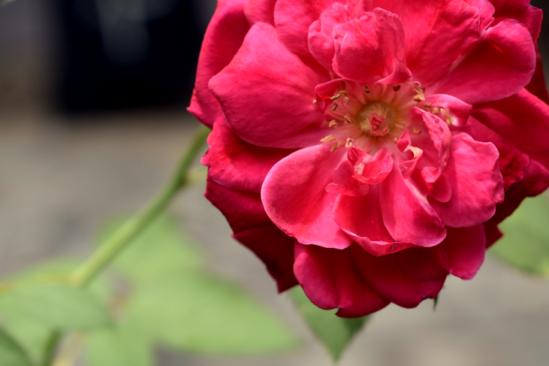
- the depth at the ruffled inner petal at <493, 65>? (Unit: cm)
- 15.3 cm from the camera.
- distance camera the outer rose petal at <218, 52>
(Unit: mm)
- Roughly 150 mm.
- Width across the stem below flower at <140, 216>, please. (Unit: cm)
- I'd say 0.4 cm.
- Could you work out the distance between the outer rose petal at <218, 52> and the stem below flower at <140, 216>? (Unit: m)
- Best guess: 0.069 m.
